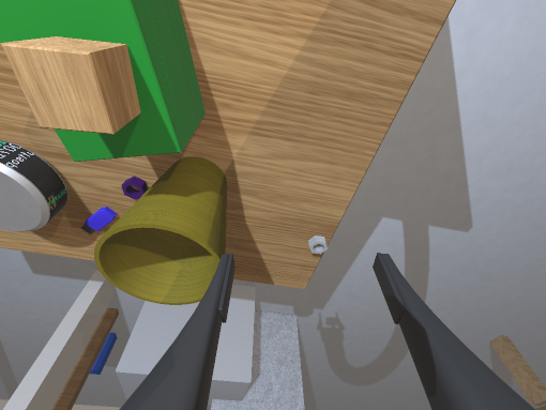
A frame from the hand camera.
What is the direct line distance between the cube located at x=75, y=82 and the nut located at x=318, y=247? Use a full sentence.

A string stretched from the cube located at x=75, y=82 to the nut located at x=318, y=247 would measure 263 millimeters.

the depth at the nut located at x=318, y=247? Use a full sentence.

From the viewpoint of this photo, the nut located at x=318, y=247 is 302 millimeters away.

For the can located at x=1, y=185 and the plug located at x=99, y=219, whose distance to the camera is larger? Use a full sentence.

Between the can located at x=1, y=185 and the plug located at x=99, y=219, the greater distance from the camera belongs to the plug.

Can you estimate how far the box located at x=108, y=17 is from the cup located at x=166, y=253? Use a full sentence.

The cup located at x=166, y=253 and the box located at x=108, y=17 sit about 163 millimeters from each other.

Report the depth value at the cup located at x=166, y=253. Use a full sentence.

In this image, the depth of the cup located at x=166, y=253 is roughly 213 millimeters.

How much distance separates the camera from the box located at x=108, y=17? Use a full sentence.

The distance between the camera and the box located at x=108, y=17 comes out to 108 millimeters.

